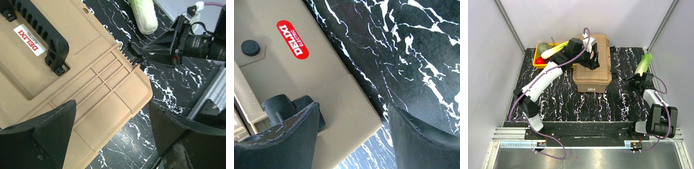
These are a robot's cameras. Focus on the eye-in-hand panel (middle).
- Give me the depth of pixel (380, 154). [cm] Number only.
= 37.4
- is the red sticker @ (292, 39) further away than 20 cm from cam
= Yes.
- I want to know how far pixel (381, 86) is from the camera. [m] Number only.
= 0.263
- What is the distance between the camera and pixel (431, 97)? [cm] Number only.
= 19.5
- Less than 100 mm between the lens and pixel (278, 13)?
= No.
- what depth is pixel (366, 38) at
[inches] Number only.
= 9.5
